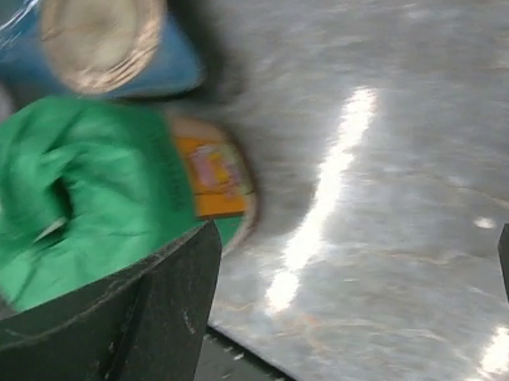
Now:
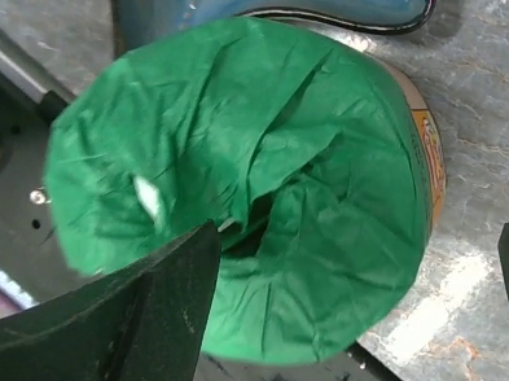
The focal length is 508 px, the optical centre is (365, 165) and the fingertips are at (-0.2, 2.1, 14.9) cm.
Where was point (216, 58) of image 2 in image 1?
[26, 122]
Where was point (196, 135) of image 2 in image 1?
[11, 165]
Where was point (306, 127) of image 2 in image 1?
[68, 146]
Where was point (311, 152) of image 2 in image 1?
[68, 156]
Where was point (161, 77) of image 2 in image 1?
out of view
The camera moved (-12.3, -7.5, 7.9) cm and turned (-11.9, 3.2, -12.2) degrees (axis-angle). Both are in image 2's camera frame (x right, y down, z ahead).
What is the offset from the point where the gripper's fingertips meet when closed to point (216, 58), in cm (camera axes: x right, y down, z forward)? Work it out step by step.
Same point in image 1: (26, 122)
Lens distortion: small
Without the rotation = (26, 122) rotated by (11.9, -3.2, 12.2) degrees = (-7, -74)
Parallax in x = -7 − 216 = -223 px
Pixels from centre = -7 − 365 = -372 px
Depth = (focal length × move right − pixels from centre × move ahead) ÷ parallax = (508 × (-12.3) − (-372) × 7.9) ÷ (-223) = (-6248.4 − (-2938.8)) ÷ (-223) = -3309.6 ÷ (-223) = 14.8 cm
Right of the camera = (x − centre x) × depth ÷ focal length = (216 − 365) × 14.8 ÷ 508 = -4.3 cm
Down from the camera = (y − centre y) × depth ÷ focal length = (58 − 165) × 14.8 ÷ 508 = -3.1 cm
From the fingertips = (right, down, depth) − fingertips = (-4.3, -3.1, 14.8) − (-0.2, 2.1, 14.9) = (-4.1, -5.2, -0.1) cm
Between the fingers? no
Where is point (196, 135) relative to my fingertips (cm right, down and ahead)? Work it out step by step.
Same point in image 1: (11, 165)
Lens distortion: small
Without the rotation = (11, 165) rotated by (11.9, -3.2, 12.2) degrees = (-27, -29)
Parallax in x = -27 − 196 = -223 px
Pixels from centre = -27 − 365 = -392 px
Depth = (focal length × move right − pixels from centre × move ahead) ÷ parallax = (508 × (-12.3) − (-392) × 7.9) ÷ (-223) = (-6248.4 − (-3096.8)) ÷ (-223) = -3151.6 ÷ (-223) = 14.1 cm
Right of the camera = (x − centre x) × depth ÷ focal length = (196 − 365) × 14.1 ÷ 508 = -4.7 cm
Down from the camera = (y − centre y) × depth ÷ focal length = (135 − 165) × 14.1 ÷ 508 = -0.8 cm
From the fingertips = (right, down, depth) − fingertips = (-4.7, -0.8, 14.1) − (-0.2, 2.1, 14.9) = (-4.5, -2.9, -0.8) cm
Between the fingers? no
